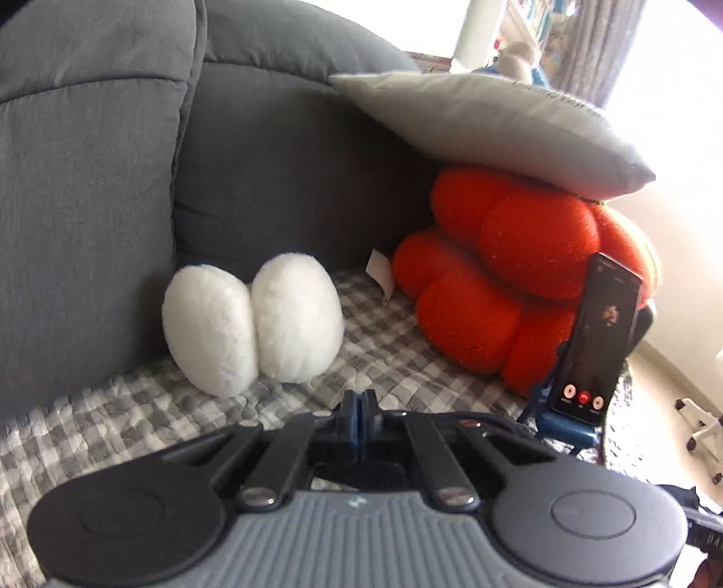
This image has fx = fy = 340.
### Checking: how far is the orange knotted cushion at x=497, y=271 from my camera right now in inches?
13.6 inches.

### Do you have the grey checked blanket in sight? Yes or no?
Yes.

### Where in the image can you see a white plush?
x=248, y=327

### Can you see the grey pillow? Yes or no?
Yes.

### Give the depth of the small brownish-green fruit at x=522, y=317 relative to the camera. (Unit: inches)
This image doesn't seem to have a small brownish-green fruit in it.

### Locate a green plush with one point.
I don't see the green plush anywhere in the frame.

